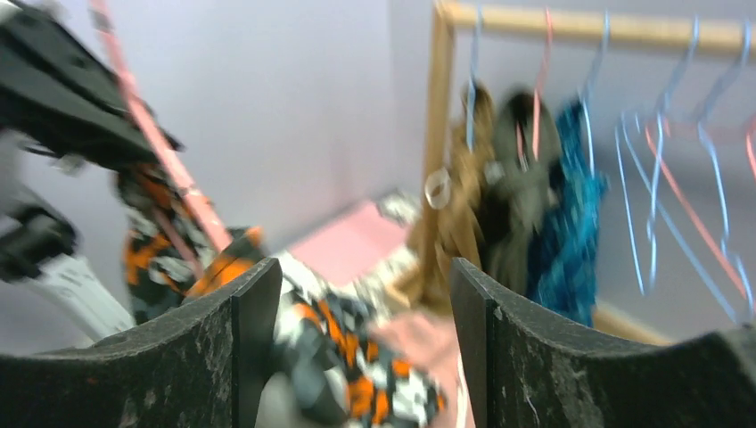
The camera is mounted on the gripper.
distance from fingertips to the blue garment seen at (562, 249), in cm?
Around 39.2 centimeters.
